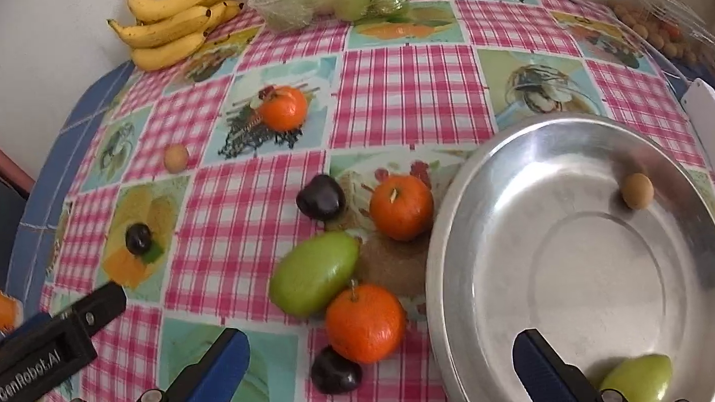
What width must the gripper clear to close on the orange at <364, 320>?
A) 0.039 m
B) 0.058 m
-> A)
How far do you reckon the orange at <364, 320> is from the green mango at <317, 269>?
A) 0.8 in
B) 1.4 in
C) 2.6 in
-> B)
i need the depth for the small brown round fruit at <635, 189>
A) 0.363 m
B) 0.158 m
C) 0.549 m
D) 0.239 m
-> B)
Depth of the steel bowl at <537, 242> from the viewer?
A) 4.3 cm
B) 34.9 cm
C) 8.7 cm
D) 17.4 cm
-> D)
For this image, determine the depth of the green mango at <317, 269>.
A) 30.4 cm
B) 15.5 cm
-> B)
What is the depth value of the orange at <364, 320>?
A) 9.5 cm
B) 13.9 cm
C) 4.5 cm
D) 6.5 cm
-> B)
